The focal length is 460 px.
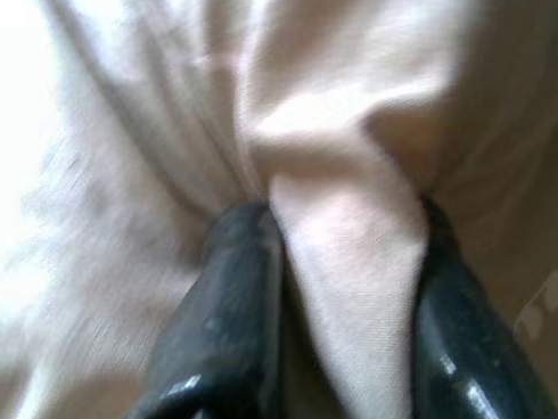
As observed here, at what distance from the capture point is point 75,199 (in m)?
0.083

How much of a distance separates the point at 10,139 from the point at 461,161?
8.2 cm

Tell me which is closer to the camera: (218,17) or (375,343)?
(375,343)

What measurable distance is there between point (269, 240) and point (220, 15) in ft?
0.137

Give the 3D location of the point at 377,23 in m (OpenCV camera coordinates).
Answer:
(0.015, -0.028, 0.069)

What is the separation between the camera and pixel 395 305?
0.061m

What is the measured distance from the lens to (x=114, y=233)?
83 millimetres

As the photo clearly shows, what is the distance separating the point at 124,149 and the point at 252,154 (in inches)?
1.01

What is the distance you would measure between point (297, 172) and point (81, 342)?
0.142 ft

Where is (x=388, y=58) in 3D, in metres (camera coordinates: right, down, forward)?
(0.017, -0.023, 0.068)

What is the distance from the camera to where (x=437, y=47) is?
66 millimetres

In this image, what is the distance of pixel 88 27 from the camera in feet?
0.304

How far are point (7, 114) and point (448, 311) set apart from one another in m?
0.084

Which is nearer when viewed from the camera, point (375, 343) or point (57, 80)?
point (375, 343)

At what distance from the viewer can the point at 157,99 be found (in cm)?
9.0

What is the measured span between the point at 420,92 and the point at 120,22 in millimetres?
61

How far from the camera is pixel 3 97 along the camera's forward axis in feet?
0.292

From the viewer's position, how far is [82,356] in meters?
0.073

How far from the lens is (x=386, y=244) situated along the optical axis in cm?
6.4

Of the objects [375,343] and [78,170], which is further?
[78,170]

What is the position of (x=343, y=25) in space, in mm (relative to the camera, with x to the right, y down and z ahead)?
(10, -28, 71)
